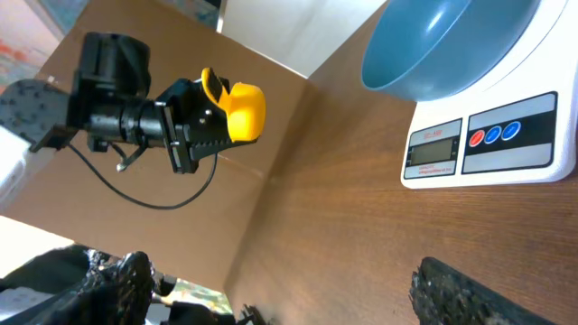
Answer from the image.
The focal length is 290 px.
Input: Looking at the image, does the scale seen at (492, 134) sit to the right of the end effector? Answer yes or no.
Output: Yes
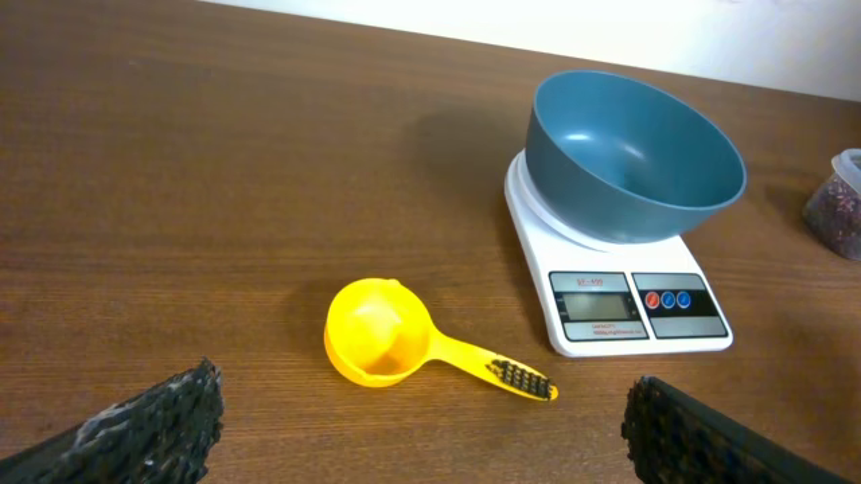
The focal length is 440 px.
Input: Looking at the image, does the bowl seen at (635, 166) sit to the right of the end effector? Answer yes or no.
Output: Yes
